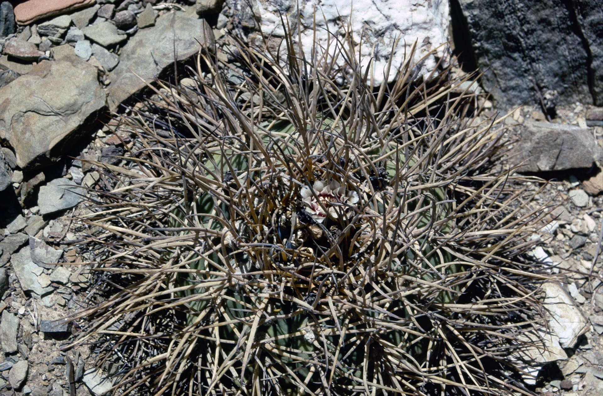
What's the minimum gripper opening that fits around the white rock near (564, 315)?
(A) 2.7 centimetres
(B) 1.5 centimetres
A
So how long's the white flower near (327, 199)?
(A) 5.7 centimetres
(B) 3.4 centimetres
B
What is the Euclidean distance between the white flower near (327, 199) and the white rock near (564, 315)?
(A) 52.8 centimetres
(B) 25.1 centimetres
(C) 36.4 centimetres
B
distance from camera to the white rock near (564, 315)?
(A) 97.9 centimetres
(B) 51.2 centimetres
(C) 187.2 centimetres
B
